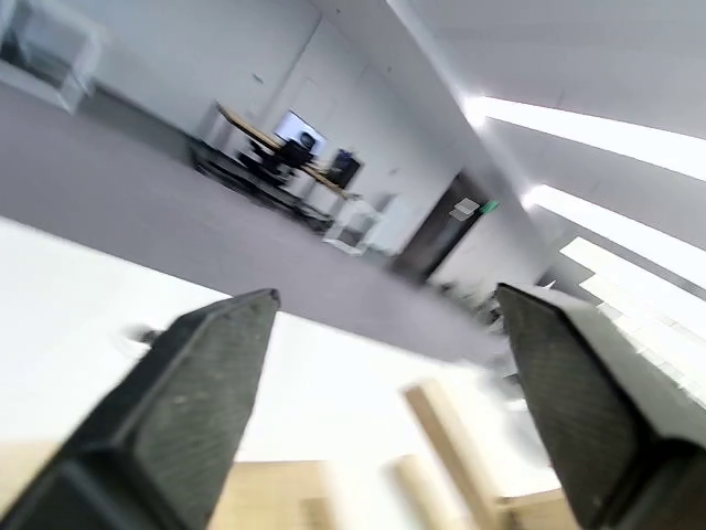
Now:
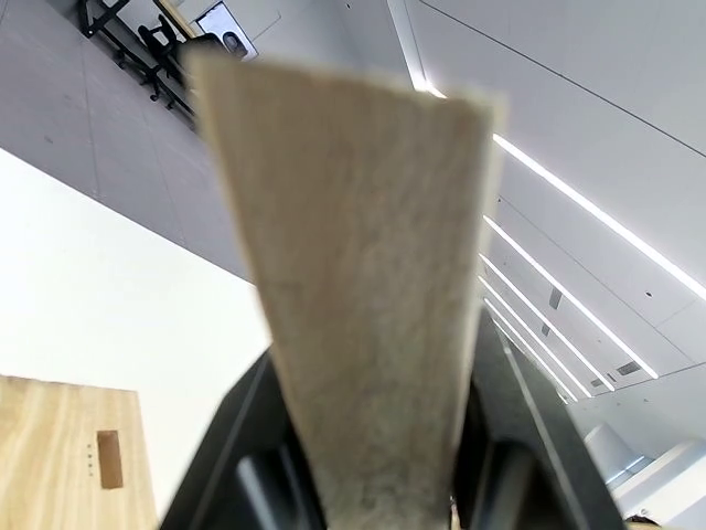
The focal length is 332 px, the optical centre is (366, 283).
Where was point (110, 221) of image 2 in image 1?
hidden
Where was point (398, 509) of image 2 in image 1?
out of view
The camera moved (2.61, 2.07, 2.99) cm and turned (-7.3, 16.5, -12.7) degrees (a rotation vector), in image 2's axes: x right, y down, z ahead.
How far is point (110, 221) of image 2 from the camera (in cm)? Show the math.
Match in image 1: hidden, so can't triangulate
Depth by eye ~ 40.1 cm
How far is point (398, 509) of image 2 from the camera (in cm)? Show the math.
Match in image 1: out of view, so can't triangulate
Depth by eye ~ 6.4 cm
